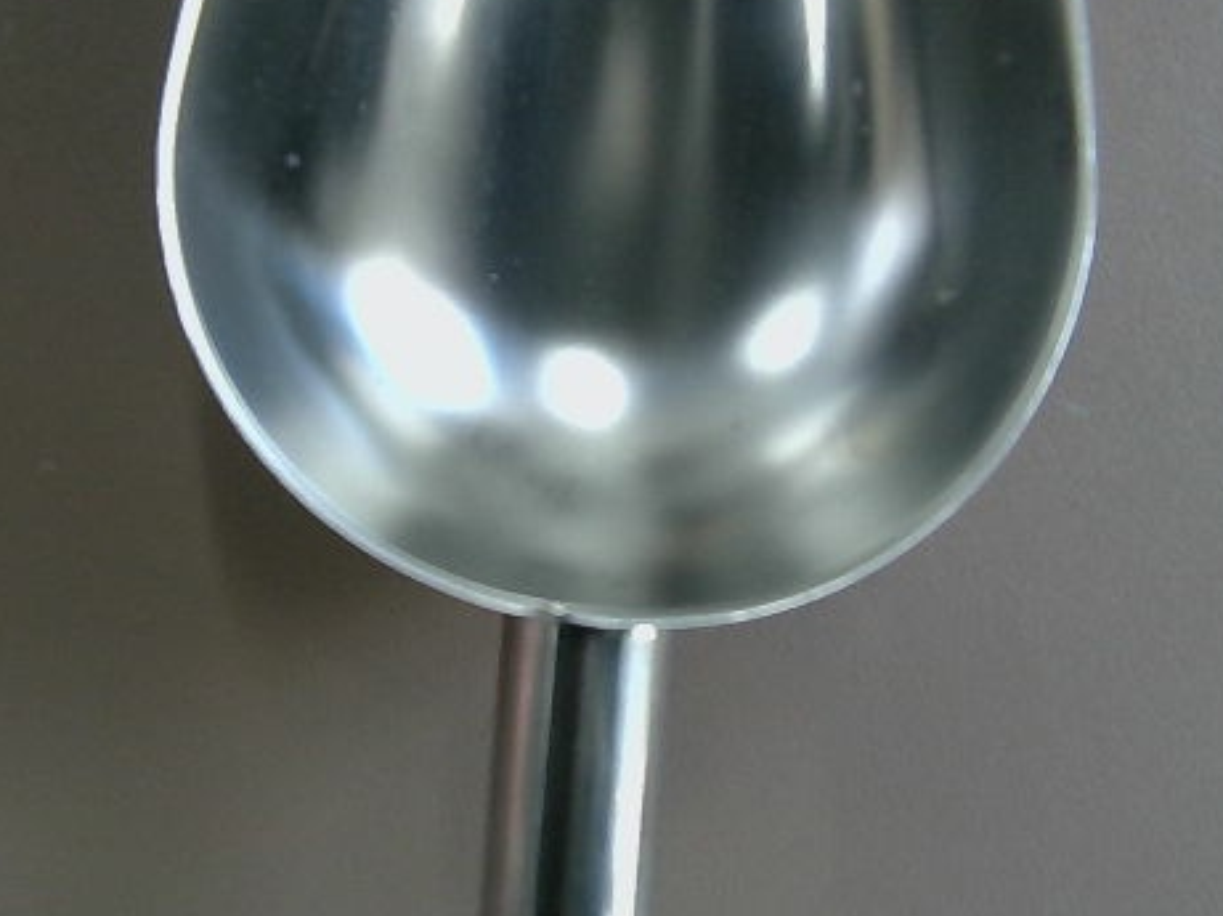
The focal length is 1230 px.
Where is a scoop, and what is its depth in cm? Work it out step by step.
Location: (630, 189)
Opposite edges: (237, 427), (1022, 427)
Apparent size = 1022 - 237 = 785 px
Real size ≈ 7.9 cm
Distance from the camera = focal length · real size / apparent size = 1230 · 7.9 / 785 = 12.4 cm
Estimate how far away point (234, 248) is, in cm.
12.4
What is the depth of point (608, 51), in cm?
13.3
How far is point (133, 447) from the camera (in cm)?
17.2
